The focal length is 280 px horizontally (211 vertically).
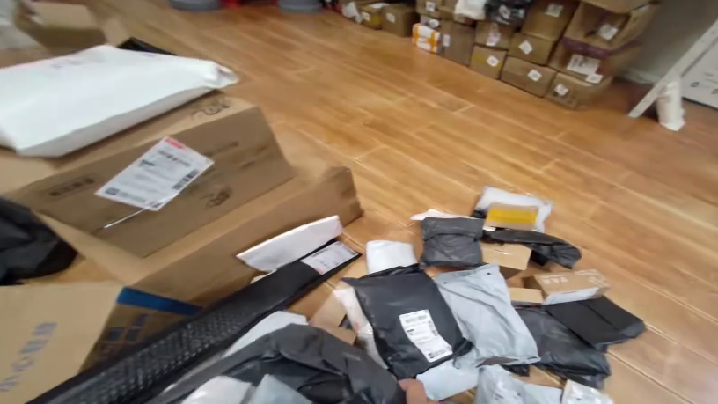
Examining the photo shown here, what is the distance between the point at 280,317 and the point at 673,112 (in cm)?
206.0

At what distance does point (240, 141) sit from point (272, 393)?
488 millimetres

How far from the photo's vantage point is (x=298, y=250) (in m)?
0.704

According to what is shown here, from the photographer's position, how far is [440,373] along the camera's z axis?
0.500 m

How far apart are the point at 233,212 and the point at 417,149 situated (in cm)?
73.3

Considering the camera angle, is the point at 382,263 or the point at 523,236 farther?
the point at 382,263

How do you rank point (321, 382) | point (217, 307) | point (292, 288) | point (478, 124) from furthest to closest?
point (478, 124) → point (292, 288) → point (217, 307) → point (321, 382)

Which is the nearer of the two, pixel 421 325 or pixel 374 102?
pixel 421 325

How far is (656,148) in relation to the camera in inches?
43.33

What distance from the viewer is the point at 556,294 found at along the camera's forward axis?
52.7cm

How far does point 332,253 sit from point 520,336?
52.2 centimetres

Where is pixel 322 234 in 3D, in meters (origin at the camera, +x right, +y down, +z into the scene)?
(-0.084, 0.103, 0.699)

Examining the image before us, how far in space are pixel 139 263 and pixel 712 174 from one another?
200.0 cm

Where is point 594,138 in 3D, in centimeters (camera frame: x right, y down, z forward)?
(107.9, -40.9, 113.3)

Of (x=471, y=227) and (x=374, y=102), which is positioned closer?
(x=471, y=227)

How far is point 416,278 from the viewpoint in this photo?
66.0 centimetres

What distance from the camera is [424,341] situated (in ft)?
1.555

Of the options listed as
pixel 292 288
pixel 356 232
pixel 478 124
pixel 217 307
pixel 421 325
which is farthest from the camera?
pixel 478 124

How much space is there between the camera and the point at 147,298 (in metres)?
0.569

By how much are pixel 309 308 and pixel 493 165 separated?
0.896m

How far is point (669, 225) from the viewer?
75.7 cm

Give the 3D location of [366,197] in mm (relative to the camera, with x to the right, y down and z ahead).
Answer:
(28, -18, 968)

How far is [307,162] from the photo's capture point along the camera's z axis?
2.537 ft
